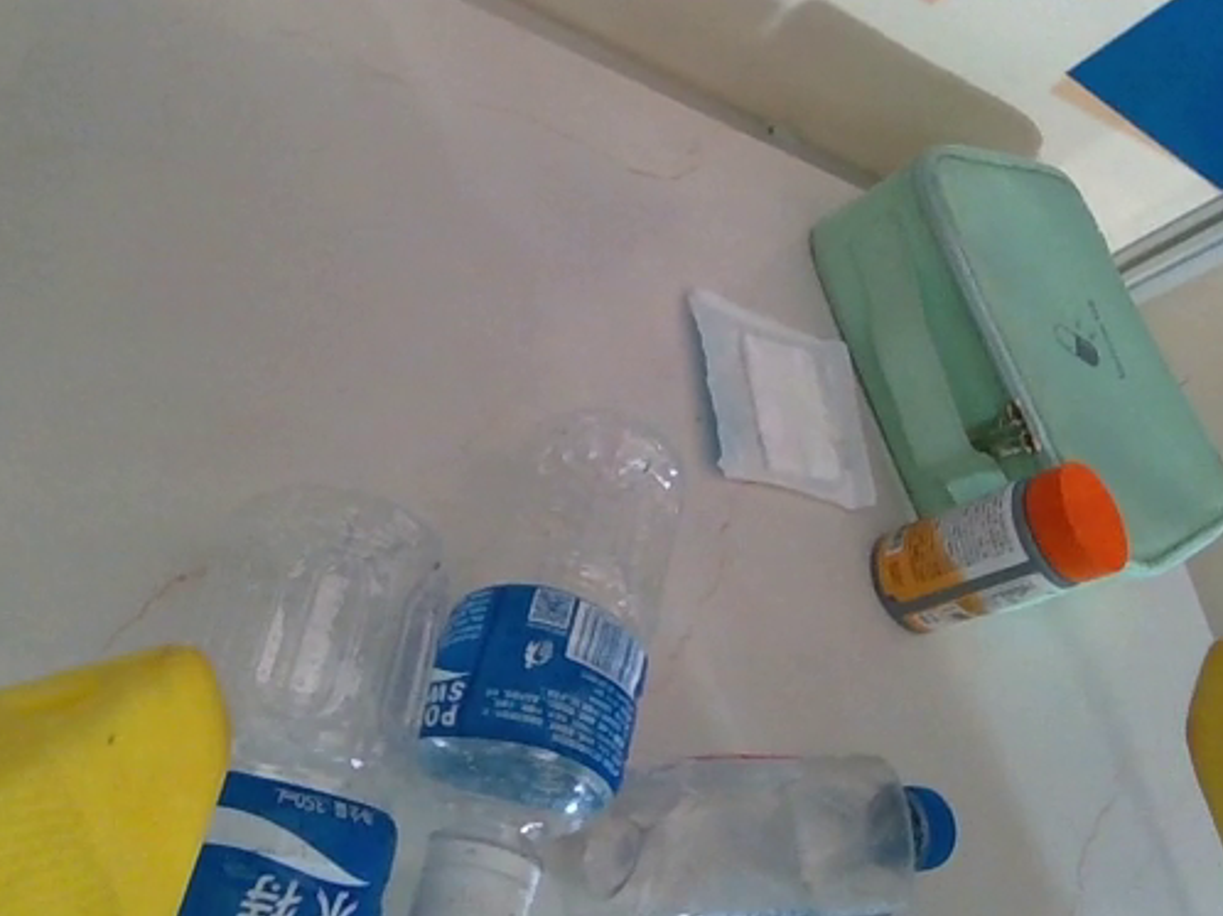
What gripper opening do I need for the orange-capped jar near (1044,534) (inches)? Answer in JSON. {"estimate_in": 2.0}
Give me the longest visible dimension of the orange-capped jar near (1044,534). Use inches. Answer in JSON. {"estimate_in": 4.6}
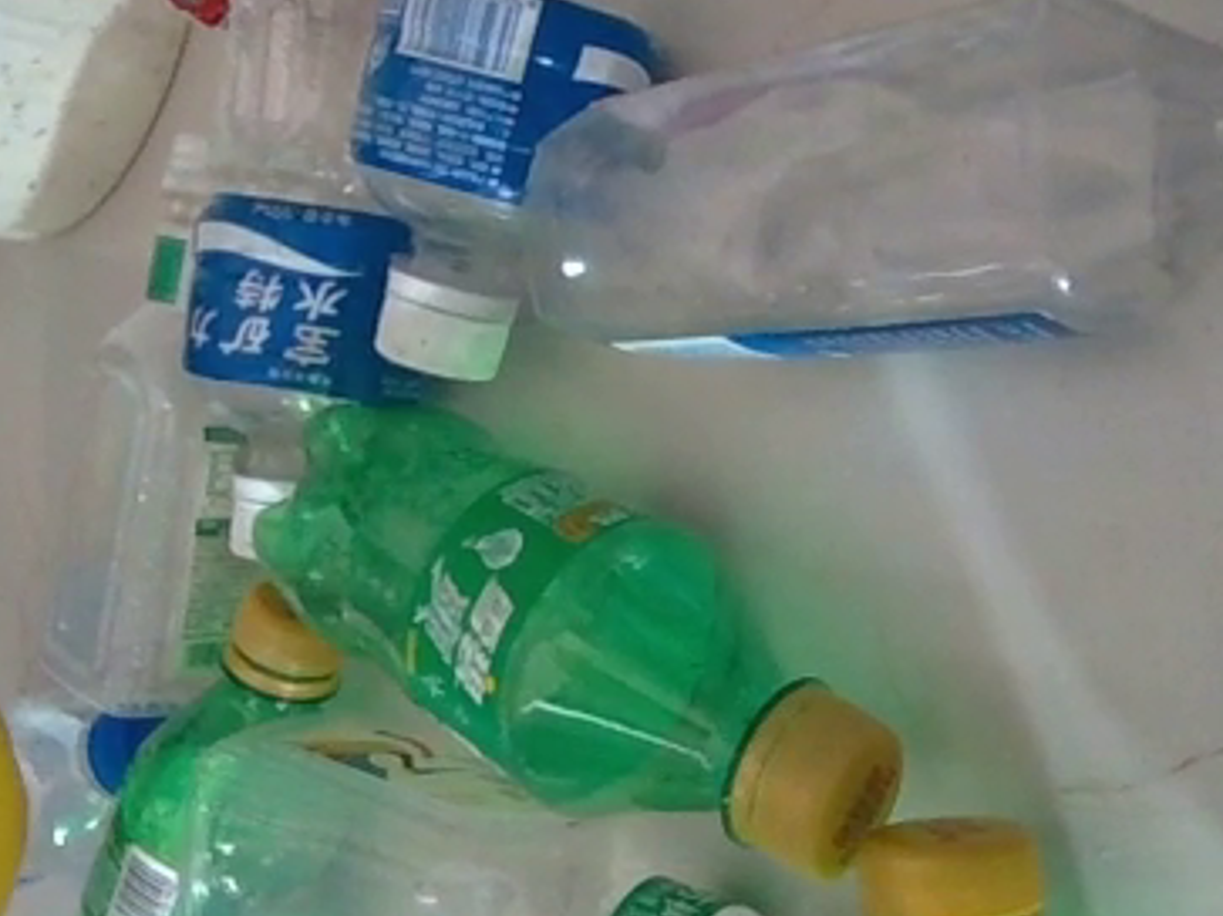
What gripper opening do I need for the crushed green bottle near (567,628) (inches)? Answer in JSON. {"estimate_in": 2.2}
